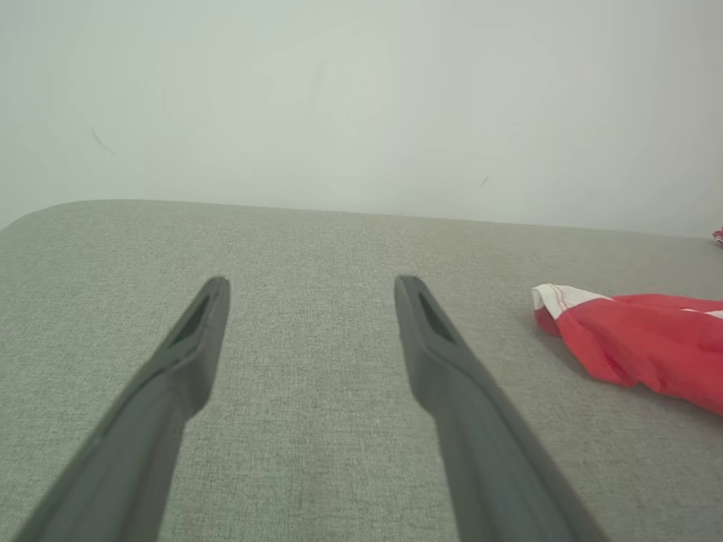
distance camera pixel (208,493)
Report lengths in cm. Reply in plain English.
Looks like 19.5 centimetres.

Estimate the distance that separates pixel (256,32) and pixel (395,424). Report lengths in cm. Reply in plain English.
The distance is about 51.7 centimetres.

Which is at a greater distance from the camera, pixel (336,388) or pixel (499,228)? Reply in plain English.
pixel (499,228)

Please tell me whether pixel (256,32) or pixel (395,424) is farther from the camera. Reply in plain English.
It's pixel (256,32).

